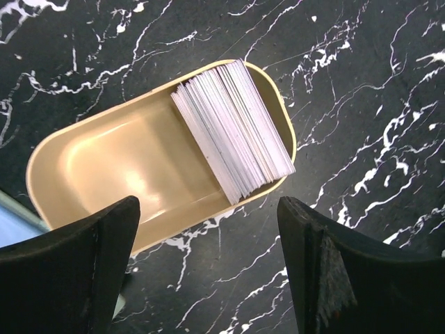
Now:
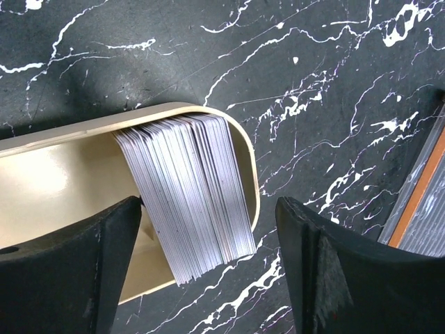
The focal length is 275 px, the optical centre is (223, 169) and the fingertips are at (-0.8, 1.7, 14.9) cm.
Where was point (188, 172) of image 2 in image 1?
[221, 104]
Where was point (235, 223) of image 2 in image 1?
[269, 144]
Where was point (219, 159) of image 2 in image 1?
[243, 91]
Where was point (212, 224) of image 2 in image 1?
[248, 145]
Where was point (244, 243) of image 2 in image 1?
[282, 161]
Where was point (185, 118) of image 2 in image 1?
[216, 67]
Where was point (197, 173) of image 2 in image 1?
[228, 104]
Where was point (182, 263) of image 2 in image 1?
[231, 182]
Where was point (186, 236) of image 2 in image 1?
[229, 157]
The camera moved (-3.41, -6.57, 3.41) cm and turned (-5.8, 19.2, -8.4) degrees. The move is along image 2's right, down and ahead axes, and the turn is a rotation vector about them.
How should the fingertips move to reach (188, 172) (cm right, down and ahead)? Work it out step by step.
In image 1: (221, 104)
Lens distortion: small
Corrected for the turn = (221, 104) rotated by (5.8, -19.2, 8.4) degrees = (137, 62)
Disparity in y = 62 - 172 = -110 px
Pixels from centre = 62 - 169 = -107 px
Depth = (focal length × move down - pixels from centre × move ahead) / disparity = (275 × (-6.57) - (-107) × 3.41) / (-110) = (-1806.75 - (-364.87)) / (-110) = -1441.88 / (-110) = 13.1 cm
Right of the camera = (x - centre x) × depth / focal length = (188 - 223) × 13.1 / 275 = -1.7 cm
Down from the camera = (y - centre y) × depth / focal length = (172 - 169) × 13.1 / 275 = 0.1 cm
Offset = (right, down, depth) - fingertips = (-1.7, 0.1, 13.1) - (-0.8, 1.7, 14.9) = (-0.9, -1.6, -1.8) cm
If I closed now, would that point be between the fingertips? no
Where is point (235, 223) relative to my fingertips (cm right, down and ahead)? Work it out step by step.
In image 1: (269, 144)
Lens distortion: small
Corrected for the turn = (269, 144) rotated by (5.8, -19.2, 8.4) degrees = (182, 116)
Disparity in y = 116 - 223 = -107 px
Pixels from centre = 116 - 169 = -53 px
Depth = (focal length × move down - pixels from centre × move ahead) / disparity = (275 × (-6.57) - (-53) × 3.41) / (-107) = (-1806.75 - (-180.73)) / (-107) = -1626.02 / (-107) = 15.2 cm
Right of the camera = (x - centre x) × depth / focal length = (235 - 223) × 15.2 / 275 = 0.7 cm
Down from the camera = (y - centre y) × depth / focal length = (223 - 169) × 15.2 / 275 = 3.0 cm
Offset = (right, down, depth) - fingertips = (0.7, 3.0, 15.2) - (-0.8, 1.7, 14.9) = (1.5, 1.3, 0.3) cm
If I closed now, would that point be between the fingertips? maybe
